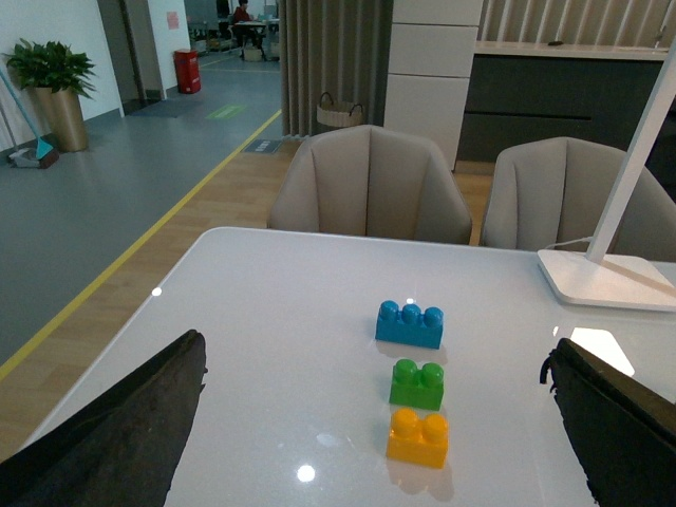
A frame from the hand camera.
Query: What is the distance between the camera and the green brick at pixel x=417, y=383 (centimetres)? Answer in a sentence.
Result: Seen from the camera, the green brick at pixel x=417, y=383 lies at a depth of 50.2 cm.
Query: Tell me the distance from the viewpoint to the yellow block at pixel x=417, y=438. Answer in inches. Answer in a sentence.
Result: The yellow block at pixel x=417, y=438 lies at roughly 17.2 in from the camera.
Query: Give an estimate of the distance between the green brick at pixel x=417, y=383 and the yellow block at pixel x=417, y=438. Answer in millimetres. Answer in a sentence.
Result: The green brick at pixel x=417, y=383 and the yellow block at pixel x=417, y=438 sit about 76 mm from each other.
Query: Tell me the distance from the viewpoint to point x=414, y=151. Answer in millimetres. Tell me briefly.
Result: Point x=414, y=151 lies at roughly 990 mm from the camera.
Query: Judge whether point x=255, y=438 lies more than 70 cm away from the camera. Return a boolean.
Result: False
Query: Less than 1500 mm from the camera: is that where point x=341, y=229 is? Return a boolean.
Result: True
